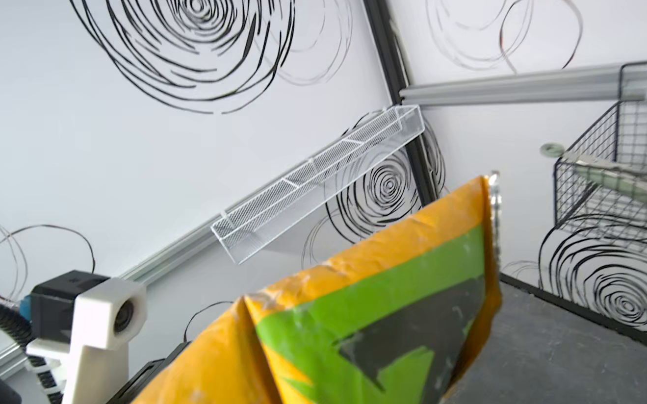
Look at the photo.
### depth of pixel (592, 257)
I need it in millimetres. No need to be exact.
Its depth is about 544 millimeters.

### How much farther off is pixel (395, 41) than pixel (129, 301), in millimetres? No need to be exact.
About 484 millimeters further away.

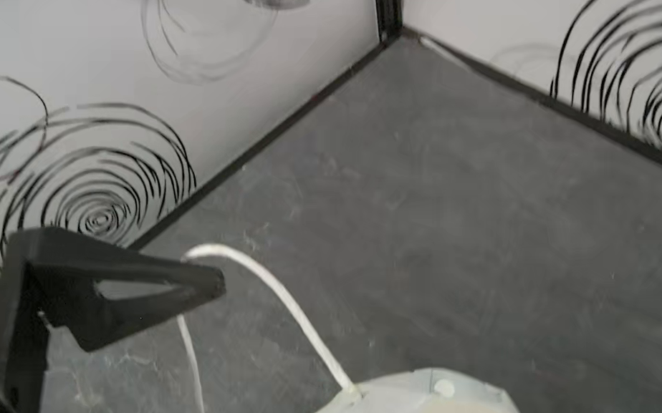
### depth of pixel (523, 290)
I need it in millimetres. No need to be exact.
Its depth is about 513 millimeters.

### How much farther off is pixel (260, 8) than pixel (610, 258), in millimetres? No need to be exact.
About 114 millimeters further away.

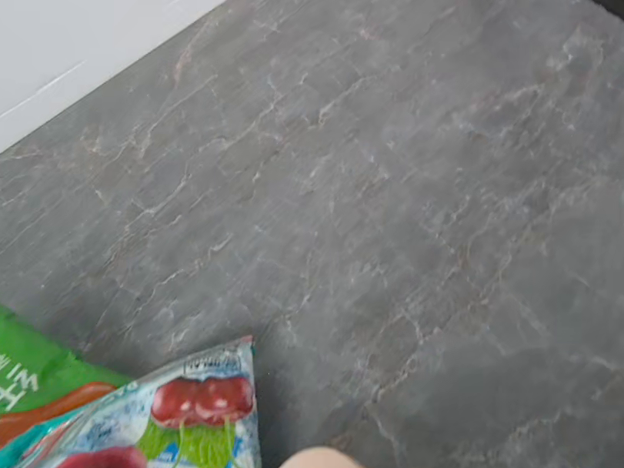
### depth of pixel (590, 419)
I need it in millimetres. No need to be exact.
Its depth is about 159 millimeters.

